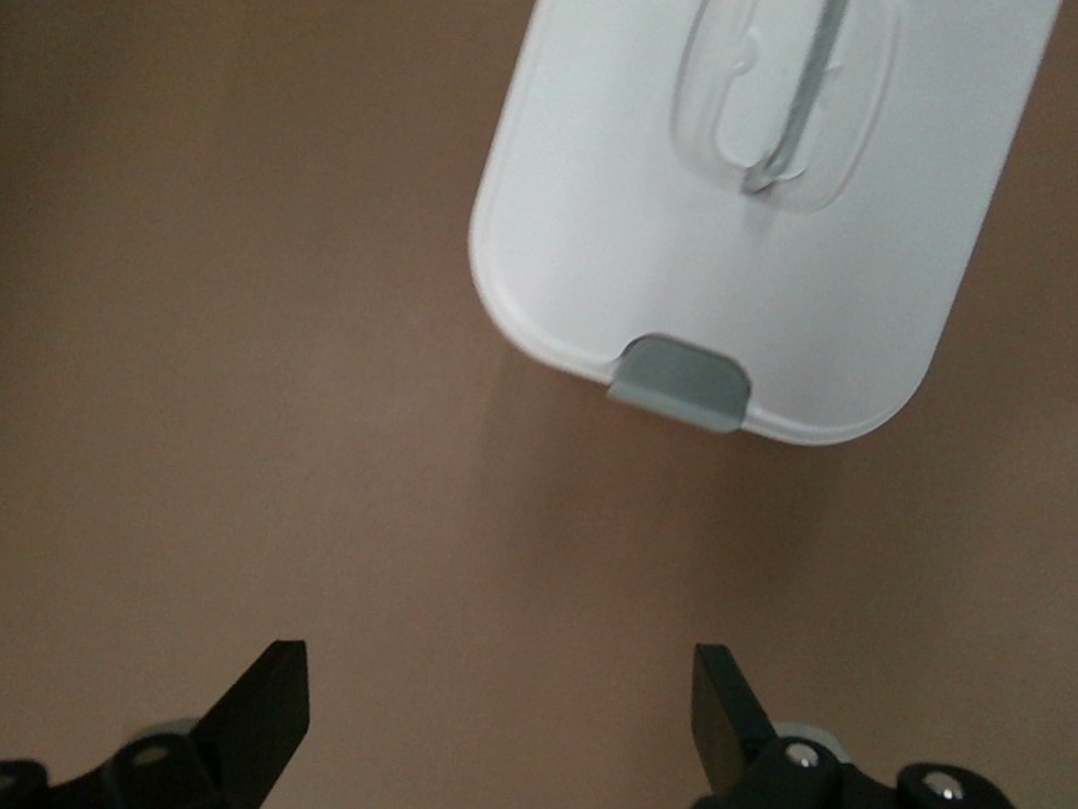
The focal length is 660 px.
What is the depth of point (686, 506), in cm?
46.0
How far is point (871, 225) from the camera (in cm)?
31.5
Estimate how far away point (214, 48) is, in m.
0.42
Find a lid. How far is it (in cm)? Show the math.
Position in the image: (607, 253)
Opposite edges: (505, 98), (974, 242)
Span in pixels = sqrt((974 - 505)**2 + (242 - 98)**2) = 491 px
Actual span ~ 23.9 cm
Depth = focal length * actual span / span in pixels = 660 * 23.9 / 491 = 32.1 cm
